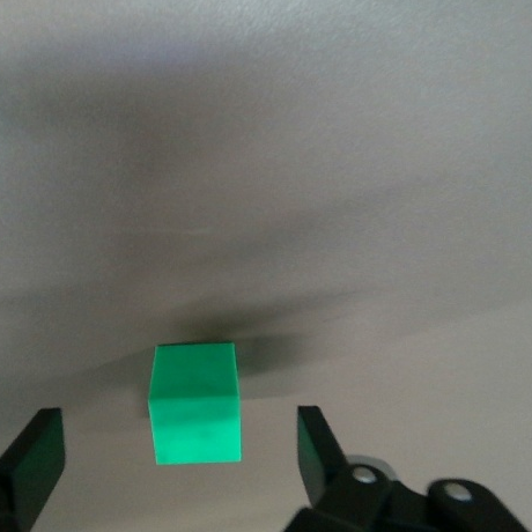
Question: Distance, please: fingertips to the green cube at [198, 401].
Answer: 0.4in

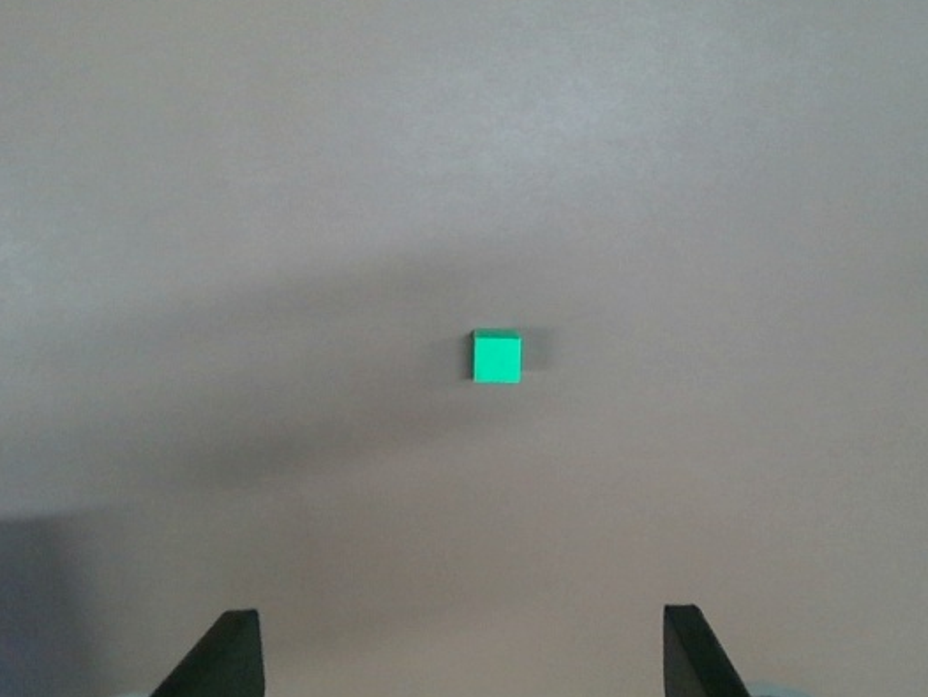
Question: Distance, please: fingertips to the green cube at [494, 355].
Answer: 14.5in

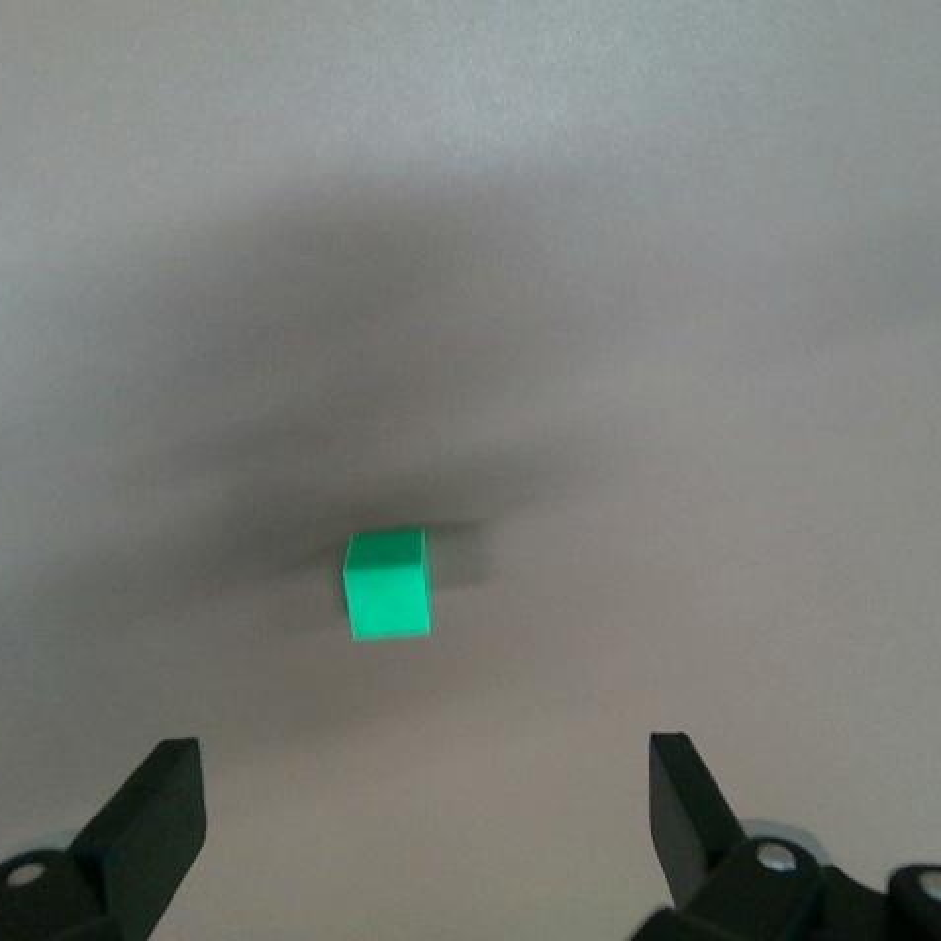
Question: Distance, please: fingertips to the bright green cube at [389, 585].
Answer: 6.8in

